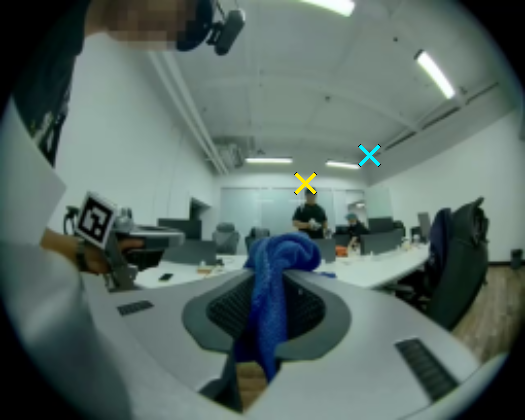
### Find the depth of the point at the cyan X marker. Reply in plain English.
From where the picture was taken, the point at the cyan X marker is about 3.30 m away.

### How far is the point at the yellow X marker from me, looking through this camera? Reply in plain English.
Seen from the camera, the point at the yellow X marker lies at a depth of 3.51 m.

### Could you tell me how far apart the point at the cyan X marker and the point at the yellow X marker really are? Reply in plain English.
Measured point to point, the point at the cyan X marker and the point at the yellow X marker are 2.54 m apart.

